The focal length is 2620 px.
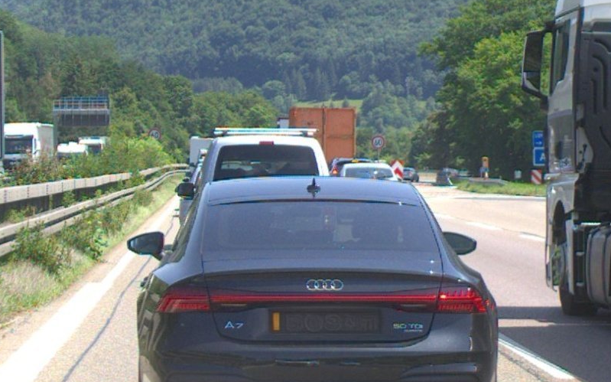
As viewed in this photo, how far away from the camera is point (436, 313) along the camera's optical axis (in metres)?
12.5

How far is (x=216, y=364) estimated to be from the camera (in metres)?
12.5

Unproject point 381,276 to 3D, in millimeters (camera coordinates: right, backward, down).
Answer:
(359, -12441, 403)

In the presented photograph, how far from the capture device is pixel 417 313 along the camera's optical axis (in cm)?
1246

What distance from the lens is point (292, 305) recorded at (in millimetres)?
12508

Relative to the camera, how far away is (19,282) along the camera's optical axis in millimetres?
25887

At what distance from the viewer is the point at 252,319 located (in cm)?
1256

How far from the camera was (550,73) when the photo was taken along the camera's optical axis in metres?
26.4

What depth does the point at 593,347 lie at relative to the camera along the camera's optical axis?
21.8 m

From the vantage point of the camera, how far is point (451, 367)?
12556 mm

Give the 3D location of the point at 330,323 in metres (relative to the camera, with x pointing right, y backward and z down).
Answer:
(0.12, -12.51, 0.63)
